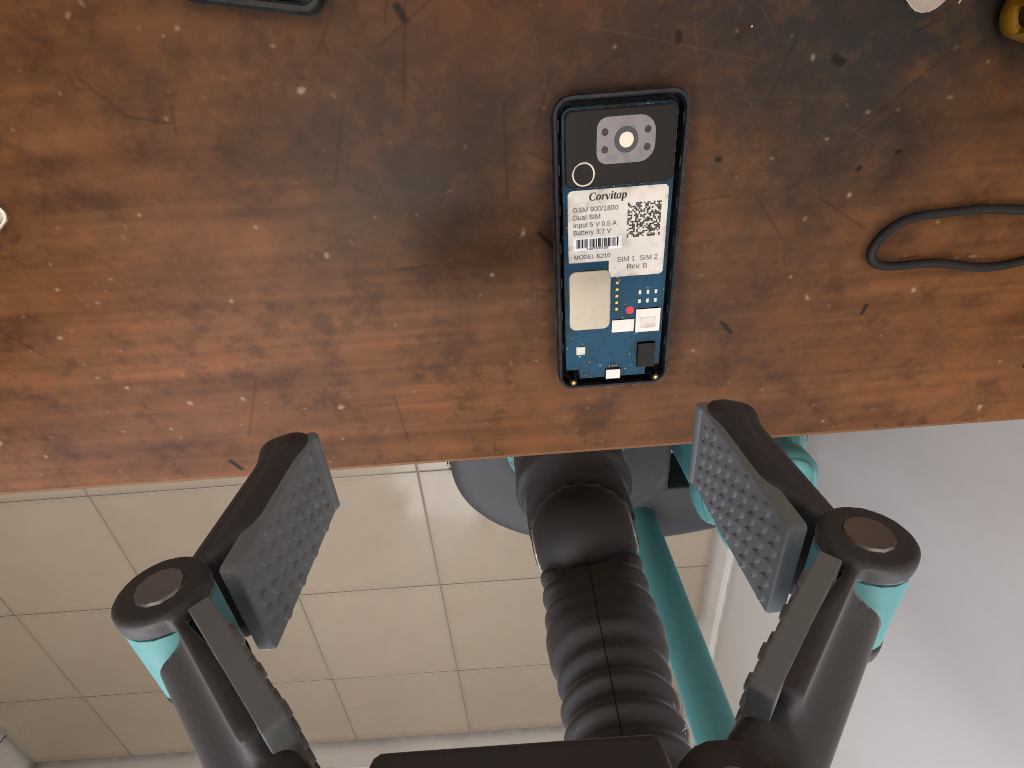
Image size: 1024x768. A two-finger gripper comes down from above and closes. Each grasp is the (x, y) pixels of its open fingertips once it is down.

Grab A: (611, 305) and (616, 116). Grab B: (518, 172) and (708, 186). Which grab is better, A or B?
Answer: B

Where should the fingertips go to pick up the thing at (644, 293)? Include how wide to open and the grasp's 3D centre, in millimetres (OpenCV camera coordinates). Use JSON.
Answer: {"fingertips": [[526, 260], [699, 248]], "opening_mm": 74, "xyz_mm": [43, -55, 216]}

